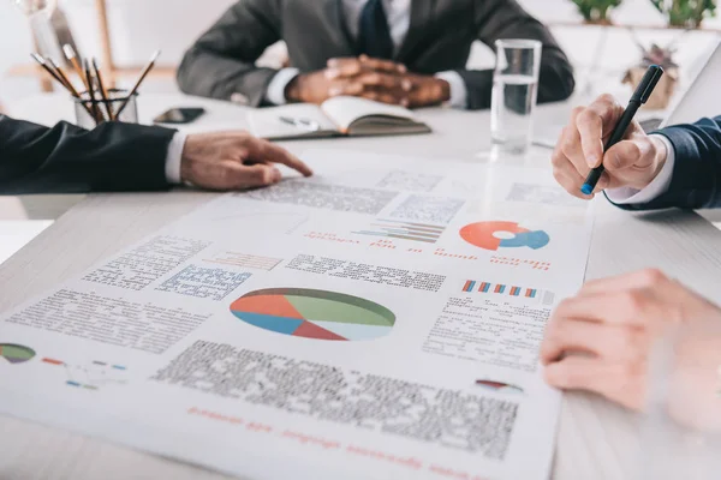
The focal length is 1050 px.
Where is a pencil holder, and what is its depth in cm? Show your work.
Position in the image: (106, 108)
Edge pixels: (76, 112), (137, 105)
Size in pixels = √((137 − 76)² + (112 − 105)²) = 61 px
Real size ≈ 7.9 cm
Distance = focal length × real size / size in pixels = 1050 × 7.9 / 61 = 136.0 cm
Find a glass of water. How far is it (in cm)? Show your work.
Position in the image: (514, 95)
Edge pixels: (508, 154), (519, 40)
Size in pixels = √((519 − 508)² + (154 − 40)²) = 115 px
Real size ≈ 15.4 cm
Distance = focal length × real size / size in pixels = 1050 × 15.4 / 115 = 140.6 cm
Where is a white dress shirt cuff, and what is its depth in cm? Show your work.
Position in the image: (651, 187)
Edge pixels: (620, 204), (674, 159)
Size in pixels = √((674 − 620)² + (204 − 159)²) = 70 px
Real size ≈ 7.7 cm
Distance = focal length × real size / size in pixels = 1050 × 7.7 / 70 = 115.5 cm
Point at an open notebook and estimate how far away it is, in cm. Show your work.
Position in the image: (334, 119)
Edge pixels: (250, 121), (428, 126)
Size in pixels = √((428 − 250)² + (126 − 121)²) = 178 px
Real size ≈ 25.2 cm
Distance = focal length × real size / size in pixels = 1050 × 25.2 / 178 = 148.7 cm
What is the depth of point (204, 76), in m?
1.74
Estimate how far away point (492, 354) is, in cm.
87.8
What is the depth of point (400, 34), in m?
1.90
